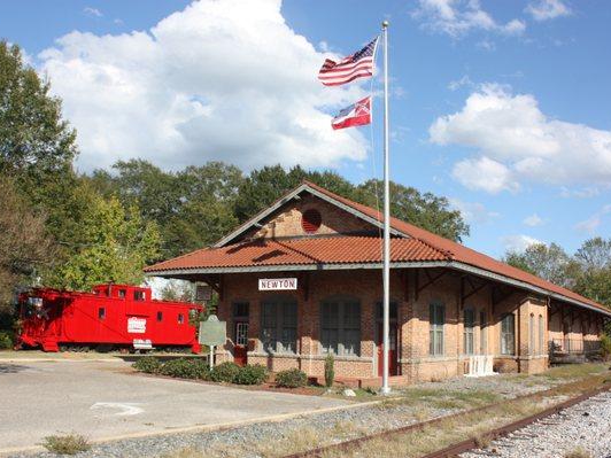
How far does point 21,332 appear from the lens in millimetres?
31154

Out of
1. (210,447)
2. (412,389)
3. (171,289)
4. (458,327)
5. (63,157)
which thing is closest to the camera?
(210,447)

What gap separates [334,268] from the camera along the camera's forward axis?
66.2 feet

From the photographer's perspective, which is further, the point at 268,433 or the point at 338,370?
the point at 338,370

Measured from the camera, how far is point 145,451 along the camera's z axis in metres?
8.92

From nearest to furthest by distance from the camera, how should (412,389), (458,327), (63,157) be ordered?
(412,389) < (458,327) < (63,157)

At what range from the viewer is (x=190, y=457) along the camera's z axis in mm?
8388

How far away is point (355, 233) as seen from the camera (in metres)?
23.3

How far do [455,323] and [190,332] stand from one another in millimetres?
18284

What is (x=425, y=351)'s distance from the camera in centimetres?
2135

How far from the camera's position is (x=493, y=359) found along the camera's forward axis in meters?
27.6

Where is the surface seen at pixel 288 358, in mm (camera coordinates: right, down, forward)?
(-556, 4337, 22549)

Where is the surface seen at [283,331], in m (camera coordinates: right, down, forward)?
(-0.77, 3.50, 23.10)

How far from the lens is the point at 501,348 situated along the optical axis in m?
28.3

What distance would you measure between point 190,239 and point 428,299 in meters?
52.4

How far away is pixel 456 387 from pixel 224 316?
358 inches

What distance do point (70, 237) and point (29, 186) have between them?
3.96 metres

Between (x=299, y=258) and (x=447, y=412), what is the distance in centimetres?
852

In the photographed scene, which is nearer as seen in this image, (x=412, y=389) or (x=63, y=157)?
(x=412, y=389)

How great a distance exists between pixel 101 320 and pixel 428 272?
57.3 ft

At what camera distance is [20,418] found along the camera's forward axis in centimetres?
1143

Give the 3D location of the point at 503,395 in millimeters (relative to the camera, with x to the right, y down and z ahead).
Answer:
(5294, 4450, 18013)

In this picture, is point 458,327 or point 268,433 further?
point 458,327
